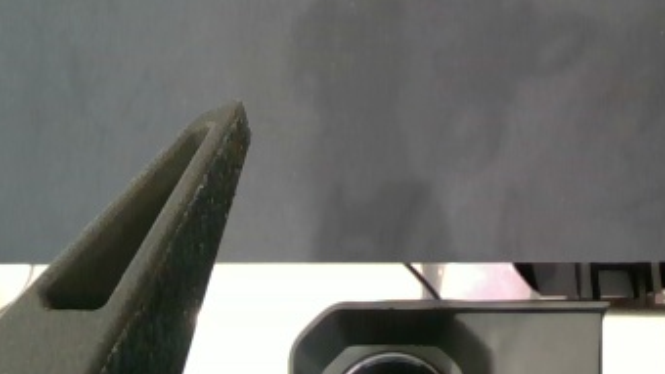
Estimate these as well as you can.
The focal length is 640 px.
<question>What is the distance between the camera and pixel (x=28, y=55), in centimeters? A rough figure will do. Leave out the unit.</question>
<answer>37</answer>
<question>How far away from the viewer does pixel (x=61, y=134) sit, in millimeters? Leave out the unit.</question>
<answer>390</answer>
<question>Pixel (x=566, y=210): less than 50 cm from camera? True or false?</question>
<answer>True</answer>
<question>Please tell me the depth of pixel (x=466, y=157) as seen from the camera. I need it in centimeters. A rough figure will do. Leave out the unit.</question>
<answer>37</answer>
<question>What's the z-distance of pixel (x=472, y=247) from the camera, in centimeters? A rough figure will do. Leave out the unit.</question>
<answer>40</answer>
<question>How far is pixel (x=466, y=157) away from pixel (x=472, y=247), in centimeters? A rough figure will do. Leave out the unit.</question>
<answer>6</answer>
